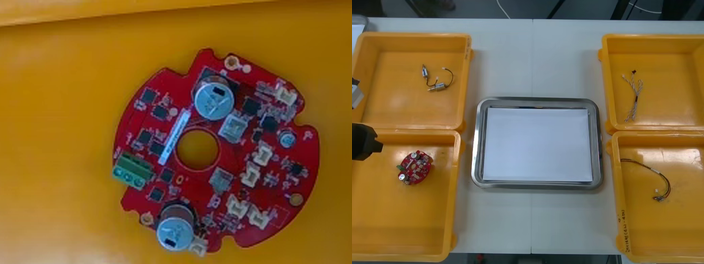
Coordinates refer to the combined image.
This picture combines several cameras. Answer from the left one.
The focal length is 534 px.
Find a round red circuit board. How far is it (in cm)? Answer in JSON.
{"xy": [214, 150], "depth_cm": 24.7}
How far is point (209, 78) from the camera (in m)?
0.231
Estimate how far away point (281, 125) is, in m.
0.235
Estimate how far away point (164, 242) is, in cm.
23.7
